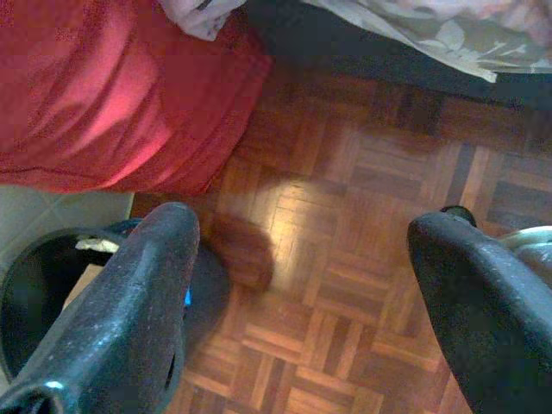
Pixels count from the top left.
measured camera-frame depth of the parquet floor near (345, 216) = 67.6 cm.
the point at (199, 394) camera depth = 79.2 cm.
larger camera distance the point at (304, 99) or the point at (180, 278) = The point at (304, 99).
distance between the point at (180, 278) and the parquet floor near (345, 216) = 61.3 cm.
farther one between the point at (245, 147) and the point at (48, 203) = The point at (245, 147).
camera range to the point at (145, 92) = 41.6 cm.
